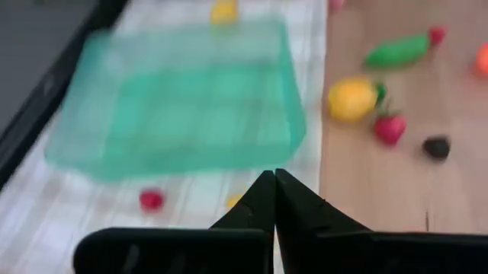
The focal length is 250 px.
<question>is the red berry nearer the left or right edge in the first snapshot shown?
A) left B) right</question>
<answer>A</answer>
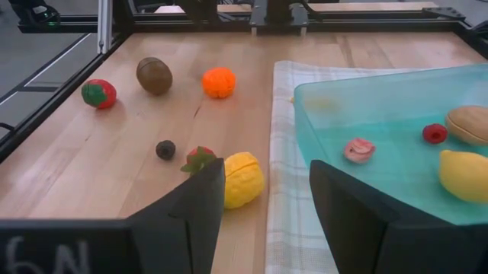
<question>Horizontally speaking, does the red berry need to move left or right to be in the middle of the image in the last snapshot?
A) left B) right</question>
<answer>A</answer>
